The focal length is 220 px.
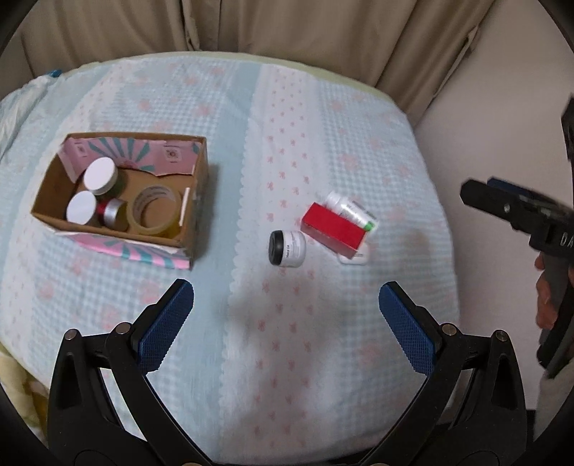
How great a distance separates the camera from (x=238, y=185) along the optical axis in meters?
0.386

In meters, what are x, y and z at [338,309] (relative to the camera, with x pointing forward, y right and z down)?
(0.330, 0.082, 0.144)

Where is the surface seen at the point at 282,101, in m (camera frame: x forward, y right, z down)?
(0.510, -0.010, -0.304)

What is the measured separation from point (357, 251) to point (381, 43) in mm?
735

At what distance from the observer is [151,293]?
0.276 meters

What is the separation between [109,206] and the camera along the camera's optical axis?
273 millimetres

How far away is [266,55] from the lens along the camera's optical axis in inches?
24.70

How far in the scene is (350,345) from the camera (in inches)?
12.08

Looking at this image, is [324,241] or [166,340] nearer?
[166,340]

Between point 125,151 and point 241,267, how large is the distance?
0.984ft

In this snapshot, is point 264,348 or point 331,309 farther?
point 331,309

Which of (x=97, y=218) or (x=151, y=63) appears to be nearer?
(x=97, y=218)

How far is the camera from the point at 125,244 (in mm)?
252

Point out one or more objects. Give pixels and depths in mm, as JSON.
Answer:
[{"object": "pale blue checked cover", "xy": [150, 107], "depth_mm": 416}]

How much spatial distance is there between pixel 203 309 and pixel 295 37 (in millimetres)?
808

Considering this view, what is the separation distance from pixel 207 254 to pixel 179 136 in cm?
19.1

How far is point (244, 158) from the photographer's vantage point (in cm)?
41.2

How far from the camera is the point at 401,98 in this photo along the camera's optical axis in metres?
0.739
